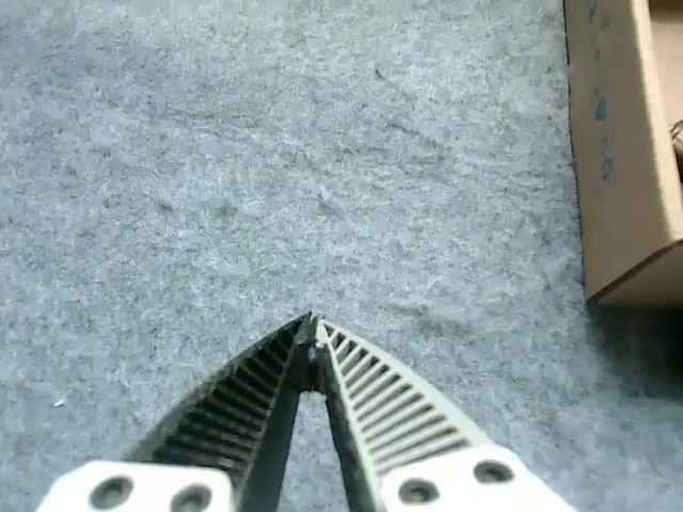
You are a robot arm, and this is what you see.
farther from camera (point [646, 75] vs point [592, 284]):
point [592, 284]
point [631, 367] depth (from camera):
6.2 inches
direct distance point [646, 75]–point [661, 480]:
4.7 inches
far object point [661, 480] vs point [98, 331]:
point [98, 331]
point [671, 89] depth from viewpoint:
7.7 inches
point [363, 139] camera depth:
7.8 inches
straight-line distance point [592, 284] to point [98, 331]:
6.8 inches
